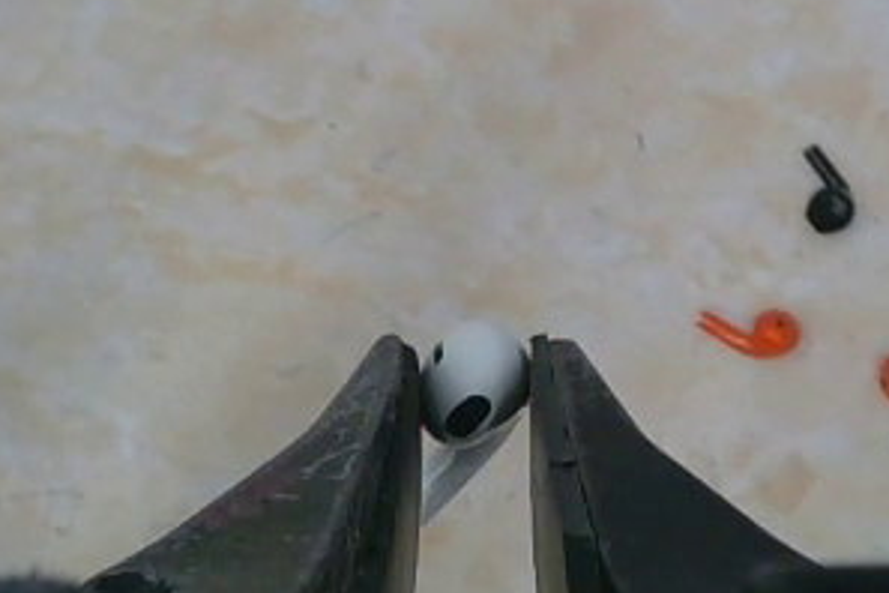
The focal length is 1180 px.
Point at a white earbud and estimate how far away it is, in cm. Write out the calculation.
Pixel: (471, 378)
Edge pixels: (475, 321), (475, 441)
Apparent span = 441 - 321 = 120 px
Physical span ≈ 1.4 cm
Depth = focal length × physical span / apparent span = 1180 × 1.4 / 120 = 13.8 cm
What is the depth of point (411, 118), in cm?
42.5
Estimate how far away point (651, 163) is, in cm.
41.1
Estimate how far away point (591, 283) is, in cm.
39.5
